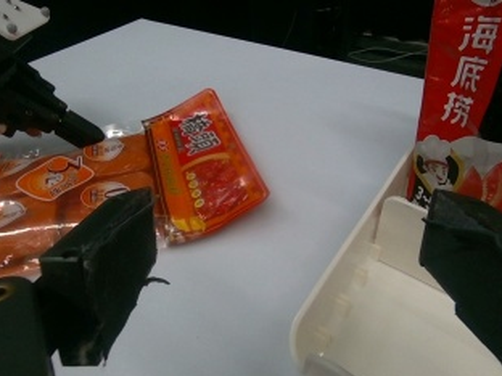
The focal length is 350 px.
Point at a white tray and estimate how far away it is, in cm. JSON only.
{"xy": [380, 335], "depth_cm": 20.4}
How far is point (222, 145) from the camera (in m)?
0.320
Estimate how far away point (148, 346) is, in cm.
21.2
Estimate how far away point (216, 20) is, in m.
1.561
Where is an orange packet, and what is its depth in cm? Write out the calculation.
Position in the image: (213, 188)
Opposite edges: (158, 187), (242, 143)
Span in pixels = sqrt((242 - 158)**2 + (187 - 143)**2) = 95 px
Real span ~ 8.4 cm
Distance = focal length * real span / span in pixels = 350 * 8.4 / 95 = 30.9 cm
